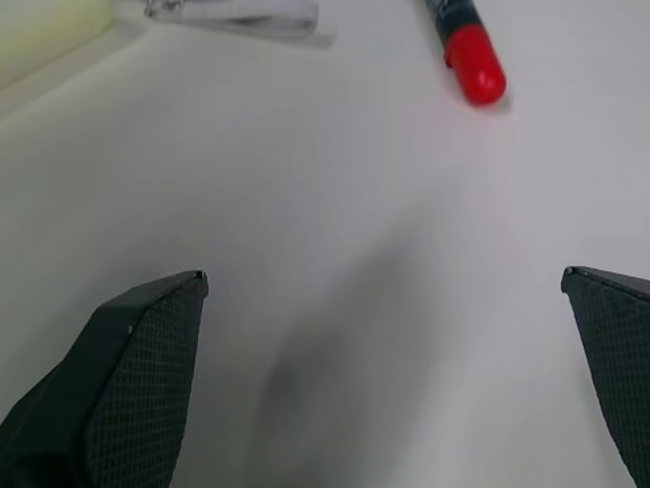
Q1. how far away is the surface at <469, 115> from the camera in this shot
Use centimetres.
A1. 20.6 centimetres.

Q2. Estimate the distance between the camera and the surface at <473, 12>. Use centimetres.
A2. 20.6 centimetres.

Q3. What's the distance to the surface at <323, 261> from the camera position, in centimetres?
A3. 15.3 centimetres.

